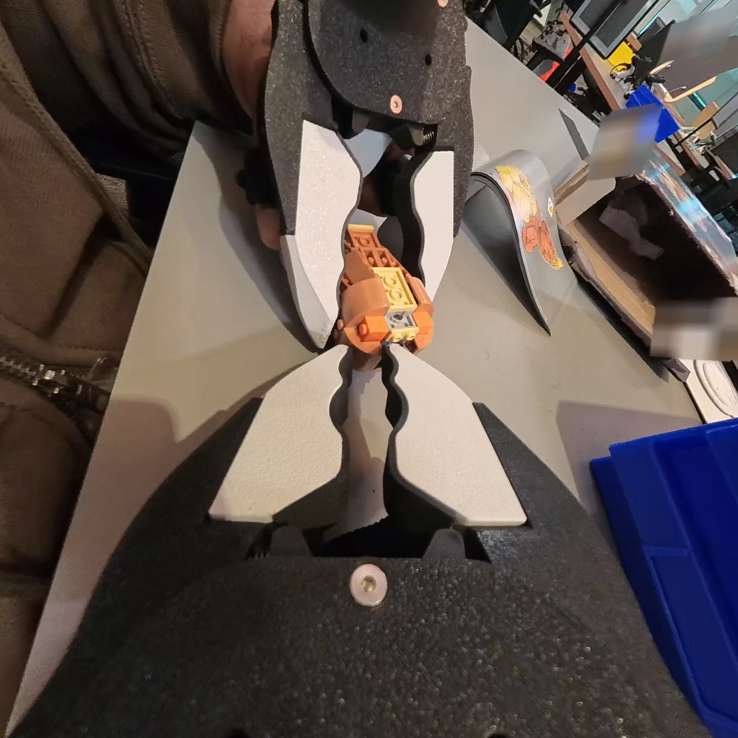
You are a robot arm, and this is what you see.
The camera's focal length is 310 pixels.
The distance between the lens and the point at (x=336, y=220) is thirteen centimetres.
The image puts the point at (x=132, y=171) at a depth of twenty-seven centimetres.
The estimated distance from the point at (x=336, y=220) to the point at (x=443, y=215) is six centimetres.
